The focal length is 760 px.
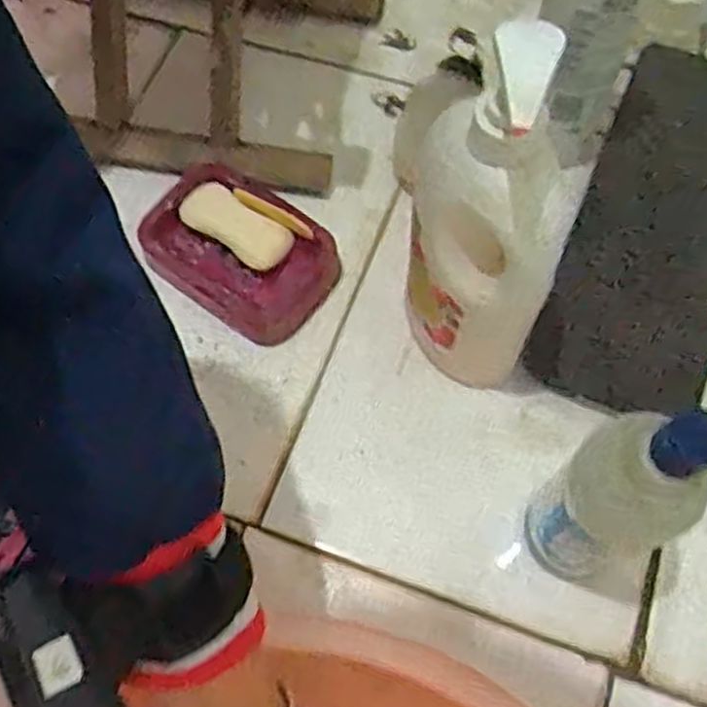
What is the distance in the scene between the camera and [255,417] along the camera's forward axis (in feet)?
1.789

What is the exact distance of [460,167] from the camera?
393 millimetres

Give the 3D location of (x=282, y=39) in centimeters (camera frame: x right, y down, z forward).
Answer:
(-6.5, -28.5, 68.0)

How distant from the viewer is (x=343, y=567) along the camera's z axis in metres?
0.503

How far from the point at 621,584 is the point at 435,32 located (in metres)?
0.481

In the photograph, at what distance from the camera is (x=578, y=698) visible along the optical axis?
18.35 inches

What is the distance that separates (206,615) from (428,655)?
129mm

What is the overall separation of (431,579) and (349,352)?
171 millimetres

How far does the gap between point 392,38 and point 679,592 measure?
19.86 inches

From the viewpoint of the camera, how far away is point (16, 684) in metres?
0.275

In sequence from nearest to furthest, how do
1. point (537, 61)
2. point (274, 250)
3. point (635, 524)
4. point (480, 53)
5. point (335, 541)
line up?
1. point (537, 61)
2. point (635, 524)
3. point (335, 541)
4. point (274, 250)
5. point (480, 53)

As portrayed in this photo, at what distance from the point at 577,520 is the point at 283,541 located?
205 millimetres

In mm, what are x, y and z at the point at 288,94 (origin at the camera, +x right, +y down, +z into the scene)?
(-58, -229, 665)

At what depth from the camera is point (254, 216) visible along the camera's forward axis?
57.2 cm

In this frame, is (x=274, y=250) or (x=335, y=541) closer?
(x=335, y=541)

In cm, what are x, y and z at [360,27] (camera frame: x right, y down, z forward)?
(0.6, -29.8, 68.8)

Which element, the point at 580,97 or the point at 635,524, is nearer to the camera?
the point at 635,524

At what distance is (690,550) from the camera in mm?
488

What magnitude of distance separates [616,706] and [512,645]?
67 mm

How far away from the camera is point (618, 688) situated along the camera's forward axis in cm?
46.6

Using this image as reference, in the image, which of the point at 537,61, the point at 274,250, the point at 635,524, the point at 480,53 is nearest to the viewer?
the point at 537,61

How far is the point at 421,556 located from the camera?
50.3cm

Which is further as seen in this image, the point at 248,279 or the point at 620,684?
the point at 248,279
